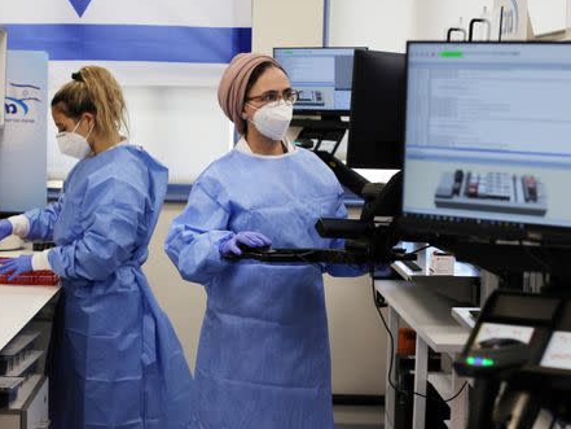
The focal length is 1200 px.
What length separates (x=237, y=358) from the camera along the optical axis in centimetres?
300

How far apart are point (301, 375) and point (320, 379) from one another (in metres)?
0.06

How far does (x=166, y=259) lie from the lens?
5.43m

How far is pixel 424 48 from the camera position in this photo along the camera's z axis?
1.98m

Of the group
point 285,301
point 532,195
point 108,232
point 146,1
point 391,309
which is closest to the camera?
point 532,195

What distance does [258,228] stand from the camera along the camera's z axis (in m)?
2.99

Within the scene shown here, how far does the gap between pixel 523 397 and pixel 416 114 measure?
31.1 inches

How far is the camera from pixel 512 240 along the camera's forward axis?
181 centimetres

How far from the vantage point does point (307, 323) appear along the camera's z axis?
301 cm

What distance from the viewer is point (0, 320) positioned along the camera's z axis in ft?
10.7

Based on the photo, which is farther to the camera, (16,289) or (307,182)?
(16,289)

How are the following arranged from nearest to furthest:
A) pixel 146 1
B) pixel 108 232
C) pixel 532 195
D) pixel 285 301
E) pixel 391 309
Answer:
1. pixel 532 195
2. pixel 285 301
3. pixel 108 232
4. pixel 391 309
5. pixel 146 1

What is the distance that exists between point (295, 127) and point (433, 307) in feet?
6.20

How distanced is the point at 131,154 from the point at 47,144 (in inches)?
64.6

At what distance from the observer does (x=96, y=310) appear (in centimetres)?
361

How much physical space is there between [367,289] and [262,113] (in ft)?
8.29

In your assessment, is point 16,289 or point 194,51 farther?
point 194,51

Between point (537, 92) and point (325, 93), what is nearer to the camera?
point (537, 92)

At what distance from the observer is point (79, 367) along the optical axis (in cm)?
362

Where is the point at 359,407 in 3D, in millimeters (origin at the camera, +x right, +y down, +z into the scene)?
(338, 884, 5499)

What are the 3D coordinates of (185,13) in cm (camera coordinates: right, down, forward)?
(-45, -91, 545)

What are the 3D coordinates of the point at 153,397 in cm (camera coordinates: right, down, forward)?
(-41, 57, 373)

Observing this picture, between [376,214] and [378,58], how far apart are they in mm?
320
